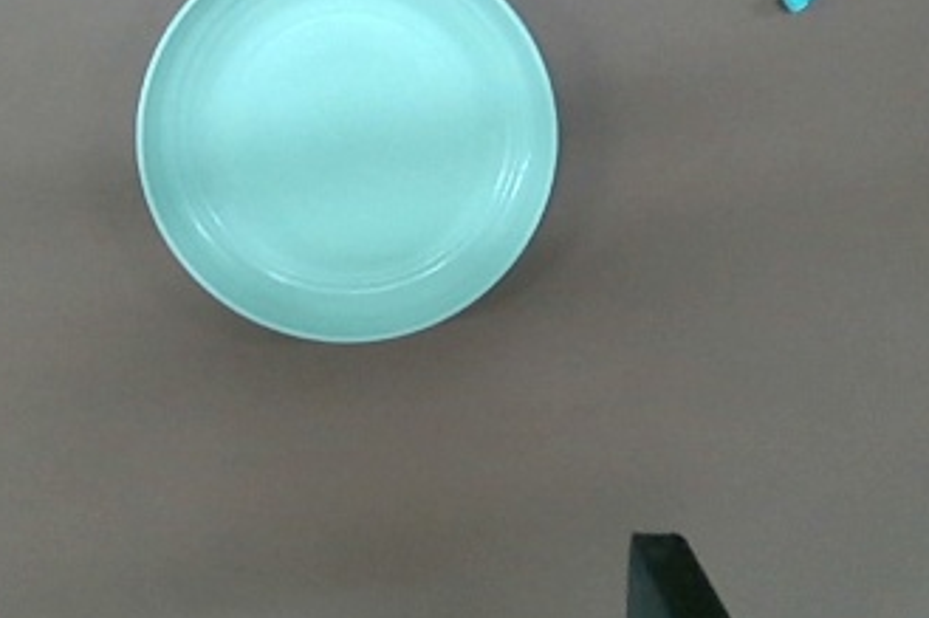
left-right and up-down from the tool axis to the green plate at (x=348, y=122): Left: 0.5cm, then up: 4.2cm.
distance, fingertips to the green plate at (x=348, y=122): 37.4cm.
